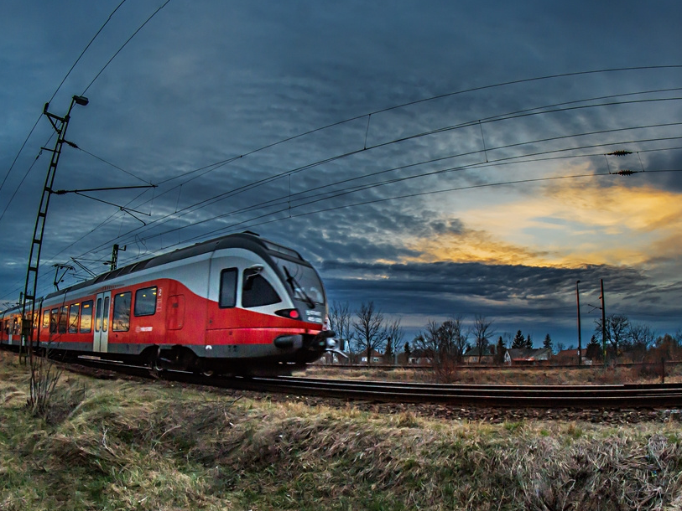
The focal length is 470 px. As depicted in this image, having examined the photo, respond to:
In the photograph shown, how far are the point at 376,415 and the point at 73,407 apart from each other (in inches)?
212

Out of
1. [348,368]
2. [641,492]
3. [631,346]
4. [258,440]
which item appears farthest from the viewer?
[631,346]

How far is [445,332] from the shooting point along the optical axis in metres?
35.8

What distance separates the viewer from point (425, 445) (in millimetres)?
5478

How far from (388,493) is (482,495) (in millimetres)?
960

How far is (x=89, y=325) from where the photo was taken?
1995cm

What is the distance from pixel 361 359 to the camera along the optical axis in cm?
4444

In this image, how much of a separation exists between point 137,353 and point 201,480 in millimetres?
11415

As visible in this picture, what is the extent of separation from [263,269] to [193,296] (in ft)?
9.46

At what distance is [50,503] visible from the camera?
4879 mm

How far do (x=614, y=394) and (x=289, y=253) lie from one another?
8.75 metres

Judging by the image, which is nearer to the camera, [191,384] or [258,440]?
[258,440]

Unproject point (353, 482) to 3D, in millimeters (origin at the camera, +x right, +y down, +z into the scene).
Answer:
(143, 2553, 5297)

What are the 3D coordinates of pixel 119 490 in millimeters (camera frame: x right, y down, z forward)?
(-2398, 2556, 5184)

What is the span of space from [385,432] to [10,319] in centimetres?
4102

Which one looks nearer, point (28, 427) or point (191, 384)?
point (28, 427)

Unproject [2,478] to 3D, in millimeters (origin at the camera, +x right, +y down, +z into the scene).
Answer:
(-3826, 2532, 5442)

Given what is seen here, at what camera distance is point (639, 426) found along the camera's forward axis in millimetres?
6130

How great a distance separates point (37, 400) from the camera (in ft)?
29.0

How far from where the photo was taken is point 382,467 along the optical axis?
5351mm

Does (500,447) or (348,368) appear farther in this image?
(348,368)

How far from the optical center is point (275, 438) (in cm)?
629

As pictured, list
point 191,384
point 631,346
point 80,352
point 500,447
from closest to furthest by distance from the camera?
point 500,447, point 191,384, point 80,352, point 631,346
